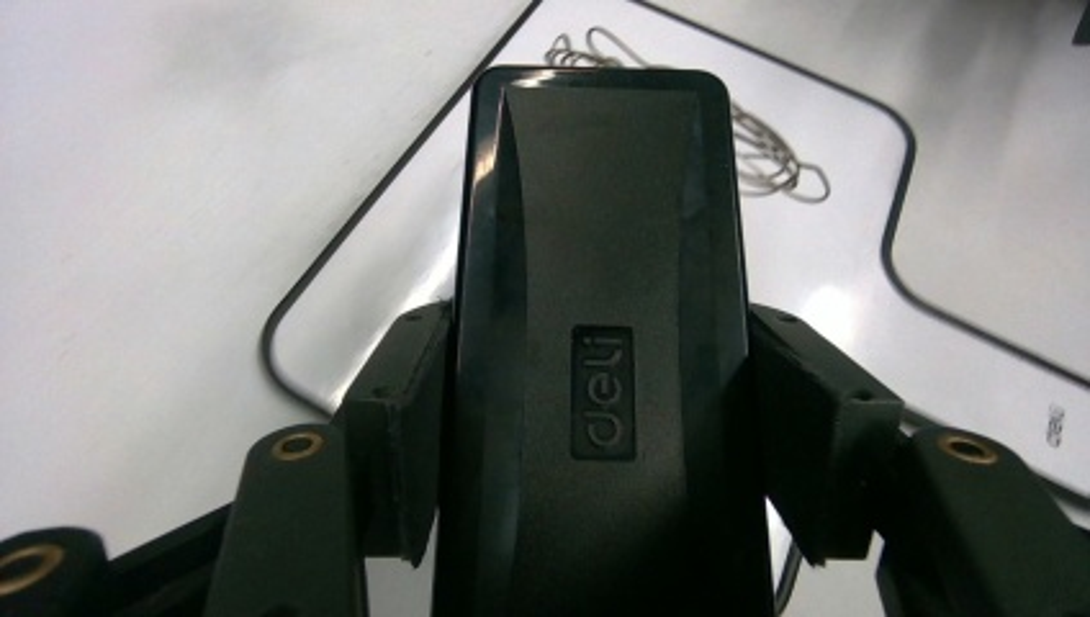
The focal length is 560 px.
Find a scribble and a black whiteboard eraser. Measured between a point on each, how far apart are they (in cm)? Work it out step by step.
Scribble: pixel (757, 155), depth: about 20.6 cm
Black whiteboard eraser: pixel (605, 335), depth: about 8.2 cm
Offset across the image: about 9.2 cm
Depth offset = 20.6 - 8.2 = 12.4 cm
Total distance = sqrt(offset across the image^2 + depth offset^2) = sqrt(9.2^2 + 12.4^2) = 15.4 cm
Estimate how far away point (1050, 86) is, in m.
0.241
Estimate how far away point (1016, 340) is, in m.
0.187
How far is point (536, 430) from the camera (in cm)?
7.8
